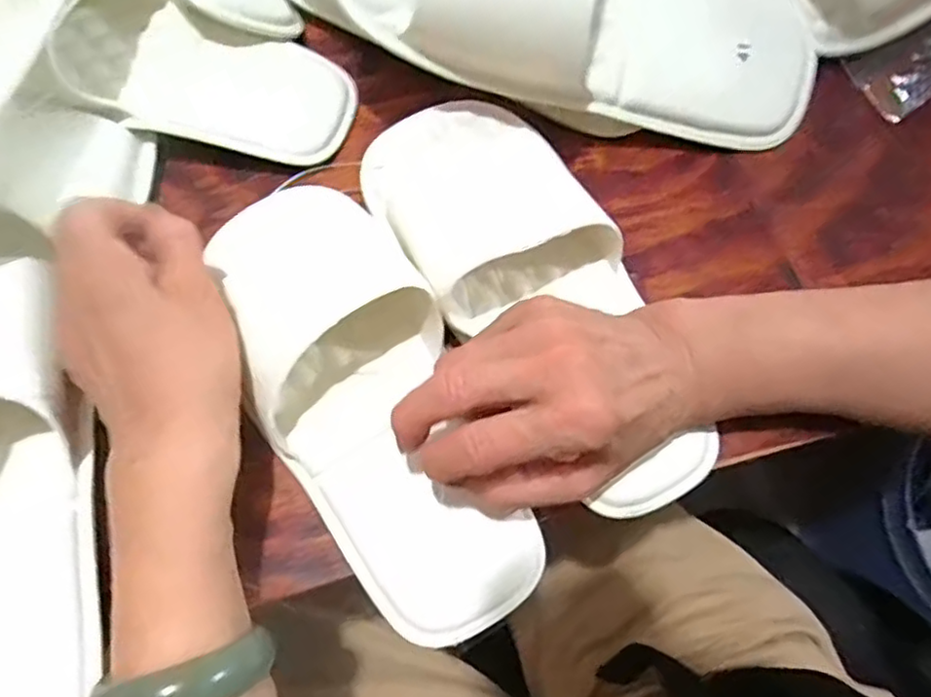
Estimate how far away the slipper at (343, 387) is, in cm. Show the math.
Opposite edges: (267, 198), (471, 638)
Physical span parallel to the image plane: about 22.3 cm
Span in the image = sqrt((471 - 267)^2 + (638 - 198)^2) = 485 px
Focal length: about 660 px
Distance from the camera = focal length * physical span / span in the image = 660 * 22.3 / 485 = 30.3 cm
